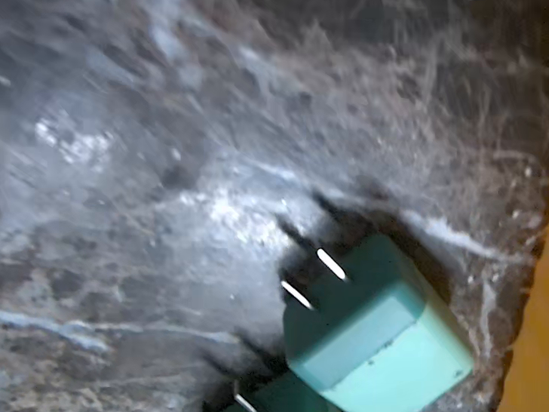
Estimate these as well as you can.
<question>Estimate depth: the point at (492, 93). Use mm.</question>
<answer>134</answer>
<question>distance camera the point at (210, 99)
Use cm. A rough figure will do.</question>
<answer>13</answer>
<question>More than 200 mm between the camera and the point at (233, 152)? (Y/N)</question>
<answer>N</answer>
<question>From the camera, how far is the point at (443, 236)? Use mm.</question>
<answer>155</answer>
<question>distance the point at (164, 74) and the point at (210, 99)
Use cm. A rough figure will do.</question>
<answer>1</answer>
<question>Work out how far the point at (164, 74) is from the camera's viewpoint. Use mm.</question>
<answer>132</answer>
